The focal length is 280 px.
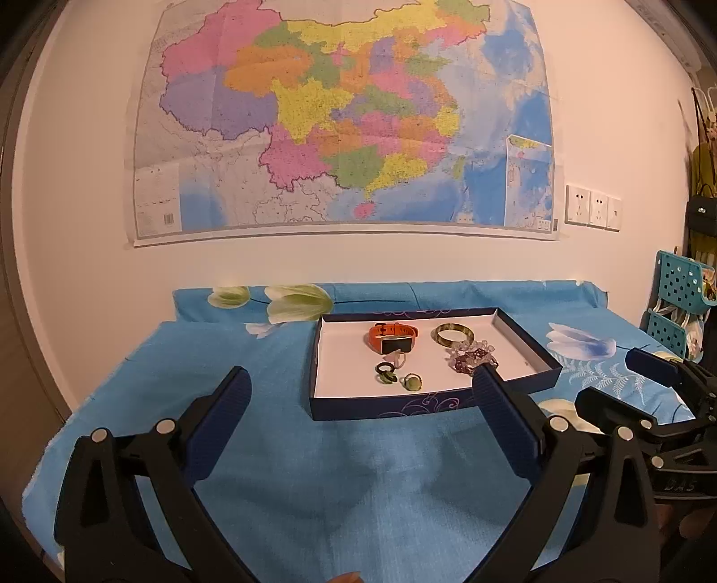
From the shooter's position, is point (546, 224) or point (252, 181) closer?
point (252, 181)

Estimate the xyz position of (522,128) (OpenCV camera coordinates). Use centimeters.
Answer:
(32.7, -32.2, 41.7)

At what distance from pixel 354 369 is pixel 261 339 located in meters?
0.155

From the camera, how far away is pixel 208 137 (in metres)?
0.398

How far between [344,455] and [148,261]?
21.70 inches

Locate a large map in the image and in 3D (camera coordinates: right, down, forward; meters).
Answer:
[345, 117], at (-0.026, -0.291, 0.404)

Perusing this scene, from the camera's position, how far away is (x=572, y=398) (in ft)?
0.798

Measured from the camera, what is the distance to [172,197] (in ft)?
1.406

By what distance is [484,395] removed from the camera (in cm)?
9.6

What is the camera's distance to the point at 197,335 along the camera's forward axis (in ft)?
1.277

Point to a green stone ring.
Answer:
(411, 381)

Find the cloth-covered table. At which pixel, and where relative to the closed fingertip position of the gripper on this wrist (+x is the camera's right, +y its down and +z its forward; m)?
(314, 485), offset (-0.037, 0.123, 0.049)

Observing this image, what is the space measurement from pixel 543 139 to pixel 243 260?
660mm

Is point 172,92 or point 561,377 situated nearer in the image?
point 561,377

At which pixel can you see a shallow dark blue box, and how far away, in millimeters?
(386, 409), 251 millimeters

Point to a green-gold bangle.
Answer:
(454, 334)

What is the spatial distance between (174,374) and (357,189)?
1.322 ft

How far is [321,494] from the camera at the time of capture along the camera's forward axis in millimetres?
170

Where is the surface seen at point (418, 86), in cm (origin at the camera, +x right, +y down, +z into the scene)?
(10.2, -36.0, 38.7)

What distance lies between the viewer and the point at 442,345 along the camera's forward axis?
0.379m

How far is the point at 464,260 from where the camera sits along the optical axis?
50.4 centimetres

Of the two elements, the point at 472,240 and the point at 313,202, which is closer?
the point at 313,202

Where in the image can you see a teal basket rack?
(680, 302)
